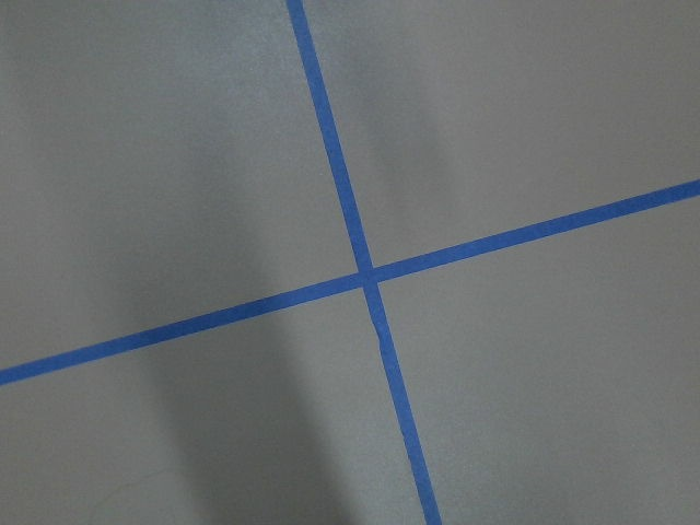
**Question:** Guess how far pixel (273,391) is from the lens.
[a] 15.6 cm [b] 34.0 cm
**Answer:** b

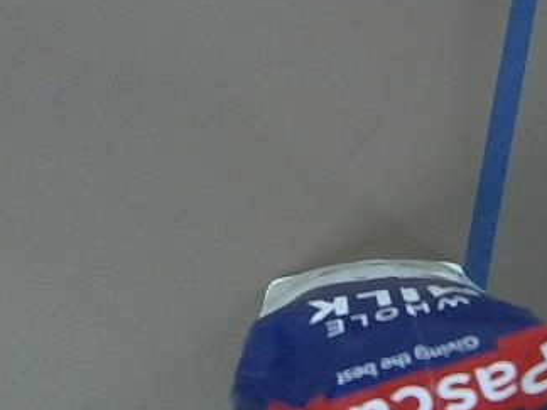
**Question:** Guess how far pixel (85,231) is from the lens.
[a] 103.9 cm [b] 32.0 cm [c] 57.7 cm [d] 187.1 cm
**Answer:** b

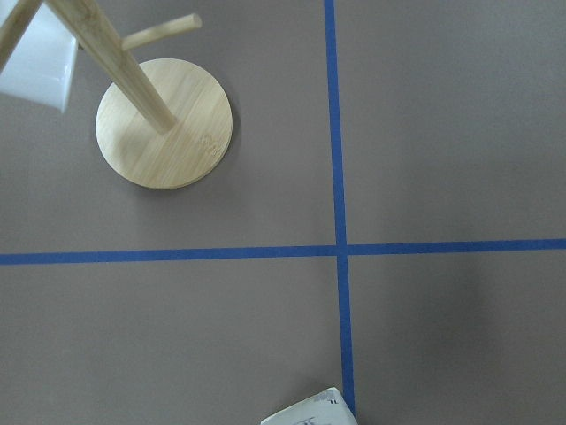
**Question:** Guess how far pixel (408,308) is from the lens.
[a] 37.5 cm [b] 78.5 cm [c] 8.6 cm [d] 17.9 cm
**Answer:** a

